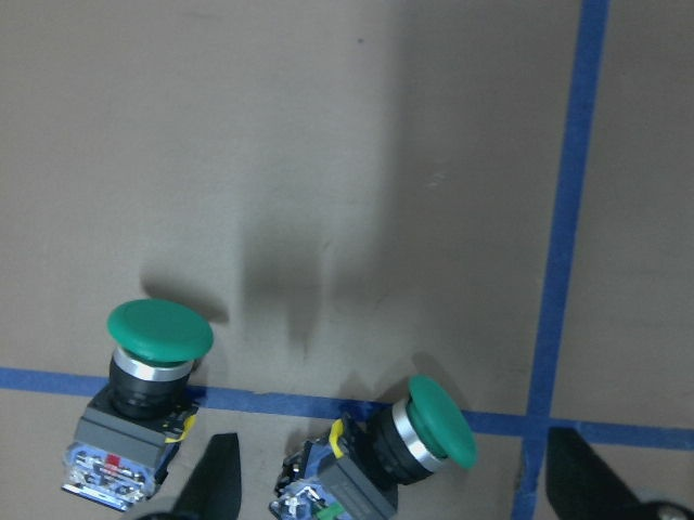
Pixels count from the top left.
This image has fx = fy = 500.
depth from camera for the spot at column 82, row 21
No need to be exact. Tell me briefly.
The estimated depth of the spot at column 82, row 21 from the camera is 20 cm.
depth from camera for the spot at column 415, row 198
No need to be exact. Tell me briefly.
The estimated depth of the spot at column 415, row 198 from the camera is 20 cm.
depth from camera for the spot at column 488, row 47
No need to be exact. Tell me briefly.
The estimated depth of the spot at column 488, row 47 from the camera is 19 cm.
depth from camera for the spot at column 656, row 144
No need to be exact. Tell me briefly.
The estimated depth of the spot at column 656, row 144 from the camera is 19 cm.
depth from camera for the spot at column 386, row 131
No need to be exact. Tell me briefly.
The estimated depth of the spot at column 386, row 131 from the camera is 20 cm.
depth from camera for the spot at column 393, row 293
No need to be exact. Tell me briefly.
The estimated depth of the spot at column 393, row 293 from the camera is 21 cm.
